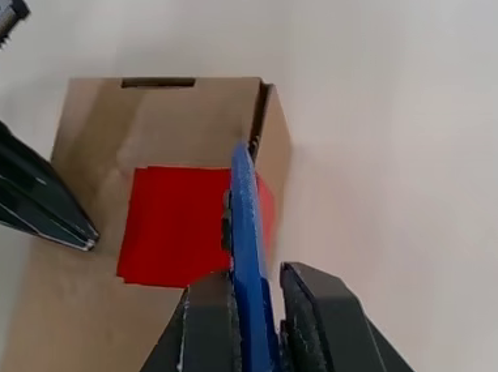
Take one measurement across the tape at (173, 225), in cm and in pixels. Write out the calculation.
Actual size ≈ 4.6 cm
Edges: (173, 167), (173, 286)
Apparent size = 286 − 167 = 119 px
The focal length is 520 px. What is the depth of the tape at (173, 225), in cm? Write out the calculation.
Distance from the camera = focal length × actual size / apparent size = 520 × 4.6 / 119 = 20.1 cm
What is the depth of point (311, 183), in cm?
25.7
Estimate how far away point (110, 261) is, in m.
0.199
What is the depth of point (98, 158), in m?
0.214
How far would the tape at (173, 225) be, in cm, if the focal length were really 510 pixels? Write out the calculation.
Distance from the camera = focal length × actual size / apparent size = 510 × 4.6 / 119 = 19.7 cm
